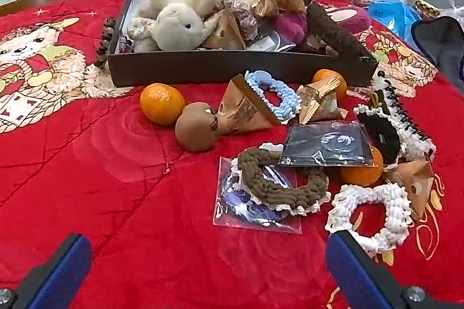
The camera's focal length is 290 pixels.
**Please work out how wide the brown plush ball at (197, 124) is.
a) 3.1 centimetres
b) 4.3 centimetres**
a) 3.1 centimetres

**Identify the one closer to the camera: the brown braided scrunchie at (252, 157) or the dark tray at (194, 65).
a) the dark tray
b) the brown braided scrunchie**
b) the brown braided scrunchie

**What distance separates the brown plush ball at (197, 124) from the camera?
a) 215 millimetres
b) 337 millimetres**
a) 215 millimetres

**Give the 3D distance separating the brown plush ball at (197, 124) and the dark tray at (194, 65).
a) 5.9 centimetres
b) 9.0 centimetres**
b) 9.0 centimetres

